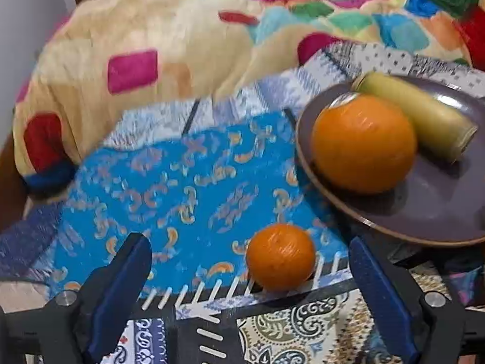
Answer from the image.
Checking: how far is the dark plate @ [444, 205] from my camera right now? approx. 16.8 cm
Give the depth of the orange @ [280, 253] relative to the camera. approx. 14.2 cm
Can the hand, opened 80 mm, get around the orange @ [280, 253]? yes
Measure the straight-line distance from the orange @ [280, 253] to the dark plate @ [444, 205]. approx. 11.7 cm
